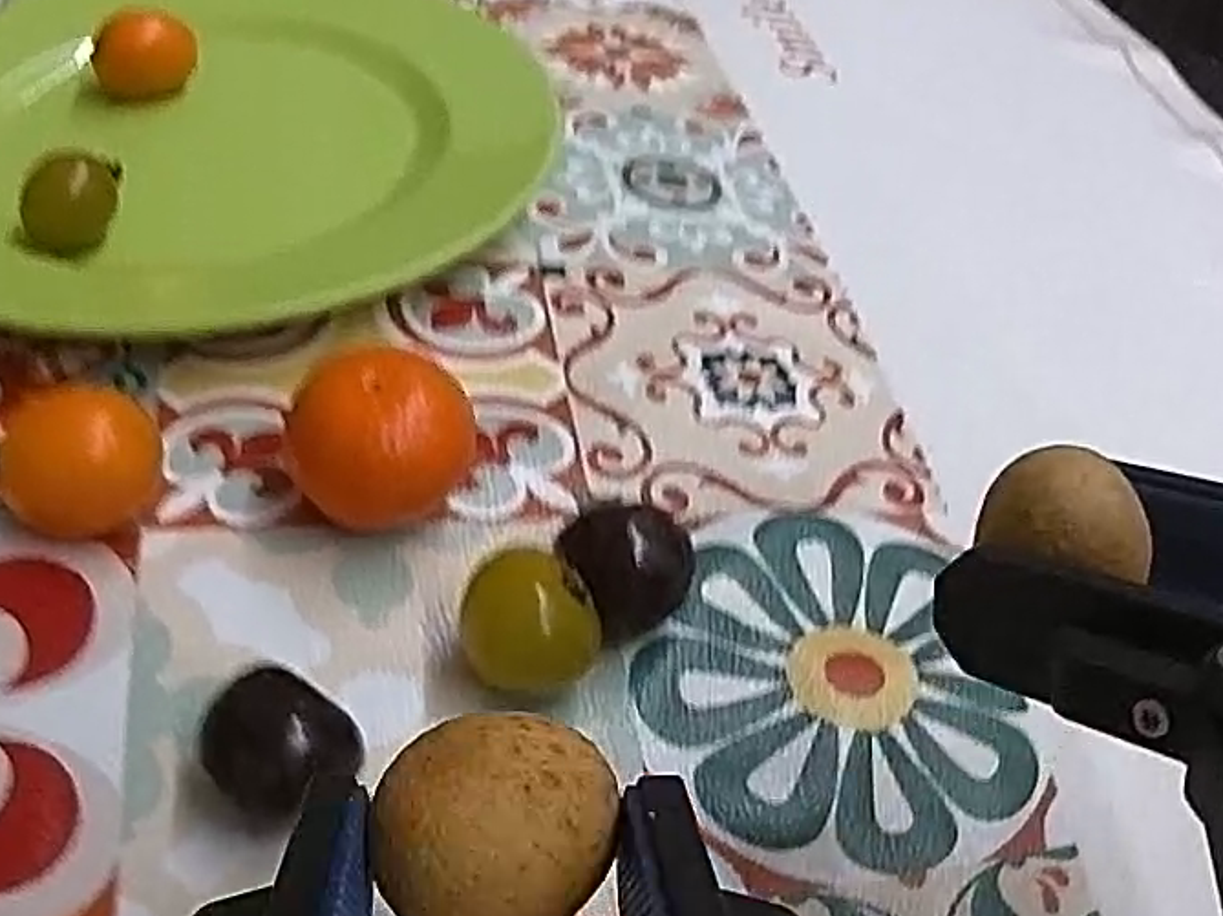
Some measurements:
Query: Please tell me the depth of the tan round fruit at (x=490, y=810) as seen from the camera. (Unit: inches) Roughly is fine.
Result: Approximately 4 in.
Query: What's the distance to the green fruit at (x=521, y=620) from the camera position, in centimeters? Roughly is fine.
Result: 21 cm from the camera.
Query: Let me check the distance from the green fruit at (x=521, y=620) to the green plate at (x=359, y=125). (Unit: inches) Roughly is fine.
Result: I get 8 in.
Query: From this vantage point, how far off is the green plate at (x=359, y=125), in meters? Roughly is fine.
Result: Its depth is about 0.34 m.
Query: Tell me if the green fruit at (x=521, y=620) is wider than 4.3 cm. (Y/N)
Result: N
